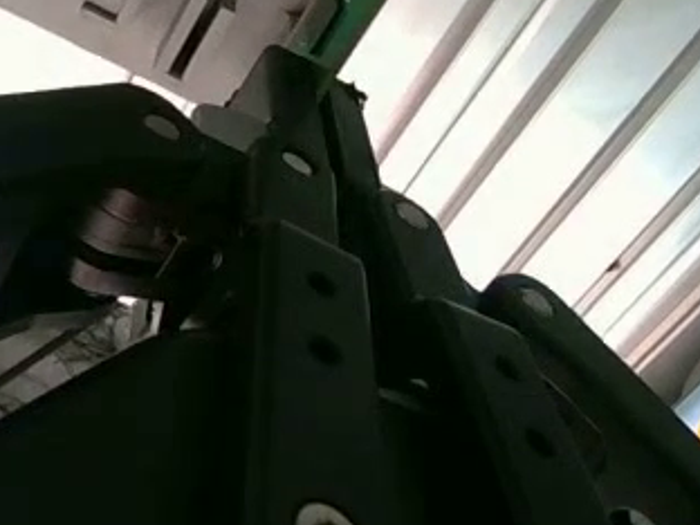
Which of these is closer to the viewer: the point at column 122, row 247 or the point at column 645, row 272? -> In the comparison between the point at column 122, row 247 and the point at column 645, row 272, the closer to the camera is the point at column 122, row 247.
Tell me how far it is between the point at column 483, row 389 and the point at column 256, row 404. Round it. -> From the point at column 483, row 389 to the point at column 256, row 404 it is 1 inch.
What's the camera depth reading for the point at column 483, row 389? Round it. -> The estimated depth of the point at column 483, row 389 from the camera is 4 inches.
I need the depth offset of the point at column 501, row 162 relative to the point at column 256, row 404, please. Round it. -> Measured from the camera, the point at column 501, row 162 sits behind the point at column 256, row 404 by 11 inches.
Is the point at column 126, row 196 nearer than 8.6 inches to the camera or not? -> yes
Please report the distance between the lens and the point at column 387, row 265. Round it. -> The distance between the camera and the point at column 387, row 265 comes out to 5 inches.
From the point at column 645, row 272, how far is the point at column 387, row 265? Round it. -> Straight-line distance, the point at column 645, row 272 to the point at column 387, row 265: 12 inches.
